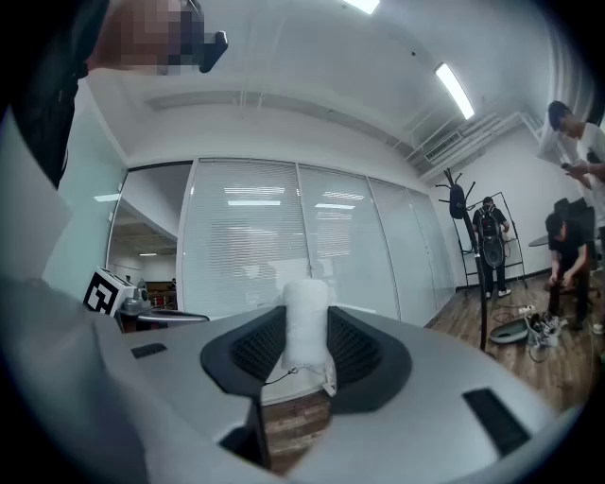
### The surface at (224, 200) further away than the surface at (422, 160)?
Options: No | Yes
No

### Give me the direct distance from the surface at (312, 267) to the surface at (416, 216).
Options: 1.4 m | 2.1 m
2.1 m

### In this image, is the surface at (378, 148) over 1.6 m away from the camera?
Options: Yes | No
Yes

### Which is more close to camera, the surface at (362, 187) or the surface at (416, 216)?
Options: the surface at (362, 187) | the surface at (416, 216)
the surface at (362, 187)

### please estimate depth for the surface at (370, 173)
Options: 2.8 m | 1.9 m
1.9 m

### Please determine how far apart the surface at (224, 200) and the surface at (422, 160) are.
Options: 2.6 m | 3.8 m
3.8 m

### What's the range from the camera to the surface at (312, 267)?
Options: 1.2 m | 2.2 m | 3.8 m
1.2 m

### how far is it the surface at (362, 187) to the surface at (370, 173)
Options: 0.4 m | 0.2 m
0.4 m

